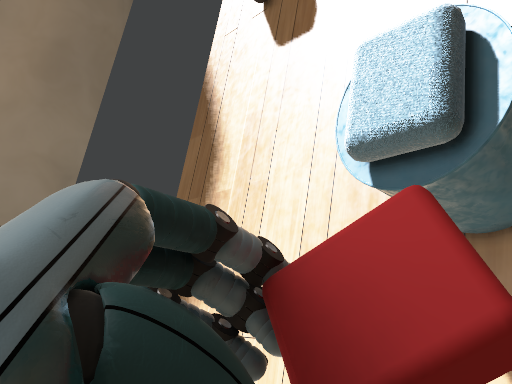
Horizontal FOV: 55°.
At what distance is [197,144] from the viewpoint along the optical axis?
9.264 feet

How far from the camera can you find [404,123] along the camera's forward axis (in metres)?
1.085

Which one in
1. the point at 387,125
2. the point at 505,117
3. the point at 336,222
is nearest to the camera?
the point at 505,117

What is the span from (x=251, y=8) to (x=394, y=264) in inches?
118.26

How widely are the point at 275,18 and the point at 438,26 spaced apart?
1679 mm

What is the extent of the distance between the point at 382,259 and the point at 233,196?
222.9 cm

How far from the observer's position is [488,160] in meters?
1.077

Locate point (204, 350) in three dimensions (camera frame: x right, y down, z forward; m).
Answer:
(-0.009, 0.026, 0.082)

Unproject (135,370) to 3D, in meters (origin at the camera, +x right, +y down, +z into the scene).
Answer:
(-0.018, 0.027, 0.074)

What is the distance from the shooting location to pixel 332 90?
2.080 metres

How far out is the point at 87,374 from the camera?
7.4 centimetres

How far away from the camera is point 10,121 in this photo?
3.991 m

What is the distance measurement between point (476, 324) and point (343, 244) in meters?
0.043

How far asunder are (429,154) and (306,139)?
3.259 feet

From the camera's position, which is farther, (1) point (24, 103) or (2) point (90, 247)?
(1) point (24, 103)

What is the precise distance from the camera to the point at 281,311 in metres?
0.143

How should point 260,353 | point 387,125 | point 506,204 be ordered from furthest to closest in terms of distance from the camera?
point 506,204 > point 387,125 > point 260,353

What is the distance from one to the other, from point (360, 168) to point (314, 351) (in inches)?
46.31

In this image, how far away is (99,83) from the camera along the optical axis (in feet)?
14.989

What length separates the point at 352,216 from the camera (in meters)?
1.746

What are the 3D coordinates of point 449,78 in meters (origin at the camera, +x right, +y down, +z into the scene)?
(0.416, -0.244, 1.056)

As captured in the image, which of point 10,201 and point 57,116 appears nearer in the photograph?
point 10,201

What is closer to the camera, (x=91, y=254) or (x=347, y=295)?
(x=91, y=254)
